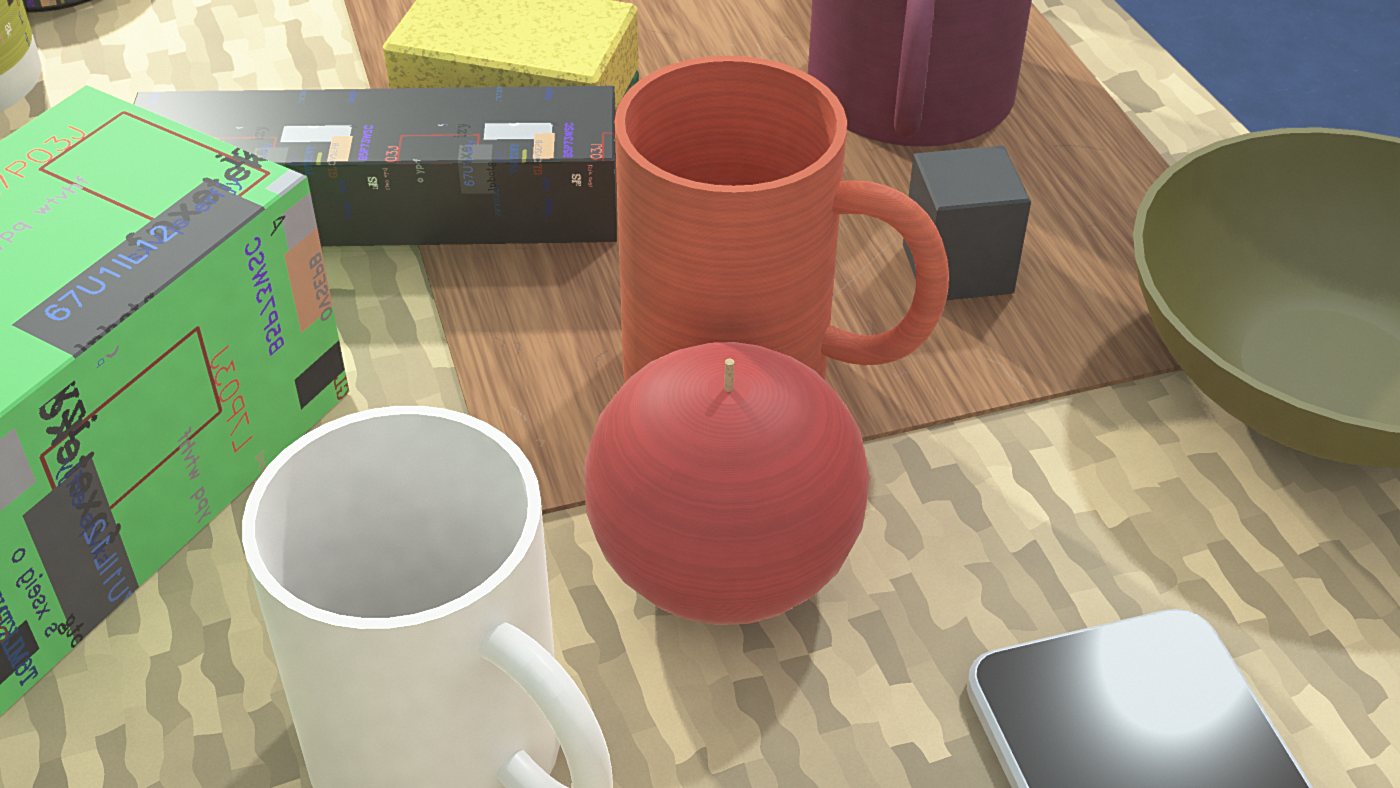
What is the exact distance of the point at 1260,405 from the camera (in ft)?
1.64

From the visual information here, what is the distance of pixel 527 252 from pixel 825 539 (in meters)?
0.21

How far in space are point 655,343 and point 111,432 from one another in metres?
0.16

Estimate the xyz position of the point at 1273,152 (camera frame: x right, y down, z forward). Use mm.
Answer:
(202, -85, 587)

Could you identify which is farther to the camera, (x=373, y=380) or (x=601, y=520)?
(x=373, y=380)

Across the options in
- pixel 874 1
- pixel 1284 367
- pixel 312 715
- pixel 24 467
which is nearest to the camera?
pixel 312 715

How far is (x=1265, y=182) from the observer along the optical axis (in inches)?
23.25

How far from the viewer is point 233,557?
512 mm

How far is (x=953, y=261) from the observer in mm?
581

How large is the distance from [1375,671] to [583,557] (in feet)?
0.77

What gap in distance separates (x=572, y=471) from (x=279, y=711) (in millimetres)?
120

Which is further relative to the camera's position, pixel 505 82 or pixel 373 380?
pixel 505 82

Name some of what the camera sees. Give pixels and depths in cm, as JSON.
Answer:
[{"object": "block", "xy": [973, 216], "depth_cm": 56.8}]

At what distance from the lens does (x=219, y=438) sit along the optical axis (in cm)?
50.9

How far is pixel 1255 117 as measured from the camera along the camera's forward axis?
6.618 feet

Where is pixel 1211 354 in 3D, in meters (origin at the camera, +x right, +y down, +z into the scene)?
(0.155, -0.012, 0.504)

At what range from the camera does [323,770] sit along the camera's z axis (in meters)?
0.43

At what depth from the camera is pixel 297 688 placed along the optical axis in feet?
1.33
